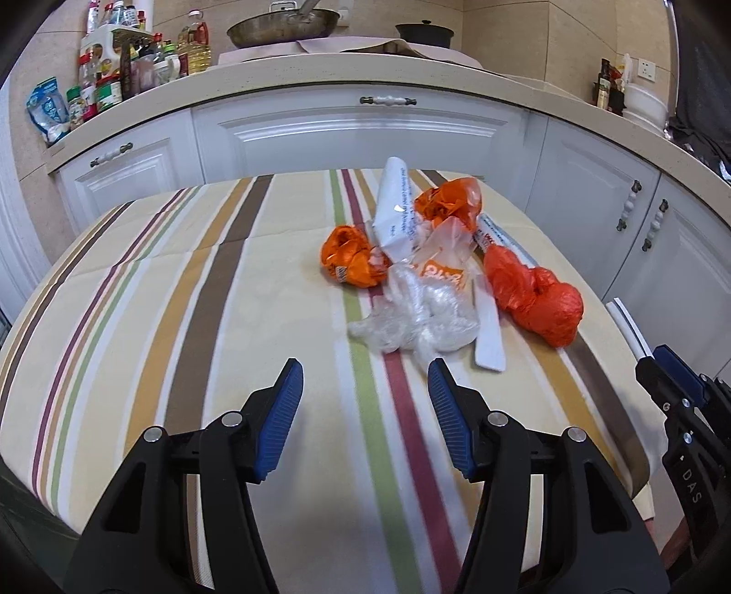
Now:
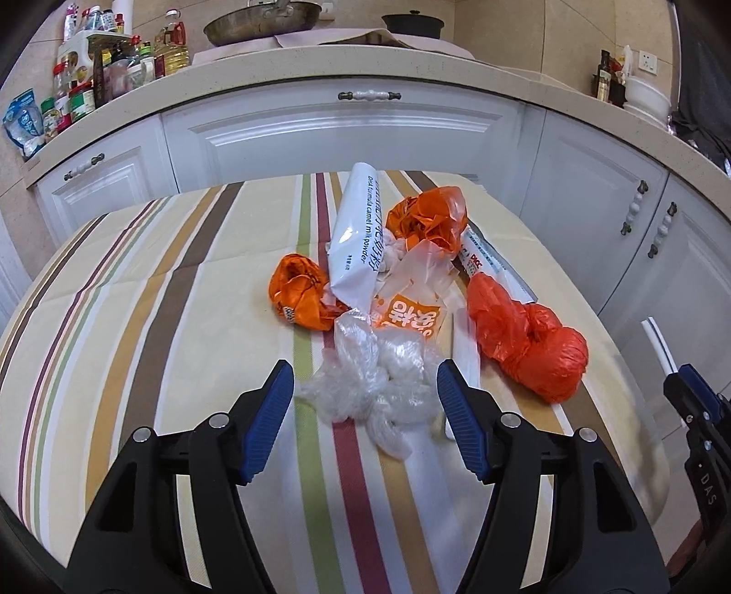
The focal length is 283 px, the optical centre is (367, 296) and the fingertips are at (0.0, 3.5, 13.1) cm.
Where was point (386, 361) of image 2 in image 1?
[428, 299]
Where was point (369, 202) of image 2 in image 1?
[403, 188]
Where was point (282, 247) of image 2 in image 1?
[321, 226]
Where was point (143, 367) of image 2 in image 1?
[196, 322]
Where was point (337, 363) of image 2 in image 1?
[389, 303]
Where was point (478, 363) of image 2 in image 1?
[496, 314]
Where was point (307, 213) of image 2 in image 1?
[339, 201]
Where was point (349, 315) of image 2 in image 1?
[400, 263]
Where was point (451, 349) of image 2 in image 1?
[473, 303]
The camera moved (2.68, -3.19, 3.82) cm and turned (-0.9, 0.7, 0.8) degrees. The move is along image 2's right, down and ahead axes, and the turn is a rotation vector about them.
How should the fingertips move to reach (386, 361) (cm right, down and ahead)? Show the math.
Same point in image 1: (428, 299)
Lens distortion: small
Corrected for the turn = (428, 299) rotated by (0.9, -0.7, -0.8) degrees = (424, 294)
Shift in y = 294 - 361 = -67 px
Pixels from centre = 294 - 296 = -2 px
Depth = (focal length · move down - pixels from centre · move ahead) / shift = (283 · (-3.19) - (-2) · 3.82) / (-67) = (-902.77 - (-7.64)) / (-67) = -895.13 / (-67) = 13.4 cm
Right of the camera = (x - centre x) · depth / focal length = (386 - 367) · 13.4 / 283 = 0.9 cm
Down from the camera = (y - centre y) · depth / focal length = (361 - 296) · 13.4 / 283 = 3.1 cm
Offset = (right, down, depth) - fingertips = (0.9, 3.1, 13.4) - (0.0, 3.5, 13.1) = (0.9, -0.4, 0.3) cm
Would closing now pinch that exact spot? yes
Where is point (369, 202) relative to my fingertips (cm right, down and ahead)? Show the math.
Same point in image 1: (403, 188)
Lens distortion: too large to triangulate
Depth ≈ 19.8 cm
Right of the camera ≈ 0.2 cm
Down from the camera ≈ -6.8 cm
Offset = (right, down, depth) - fingertips = (0.2, -6.8, 19.8) - (0.0, 3.5, 13.1) = (0.2, -10.3, 6.7) cm
Would closing now pinch that exact spot? no
